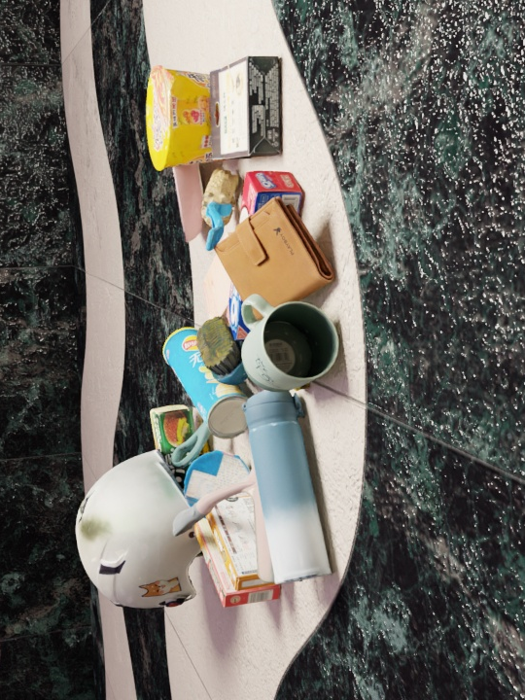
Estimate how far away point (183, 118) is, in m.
1.145
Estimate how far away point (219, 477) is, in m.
1.246
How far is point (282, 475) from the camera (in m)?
0.982
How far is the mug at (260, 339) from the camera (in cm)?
96.0
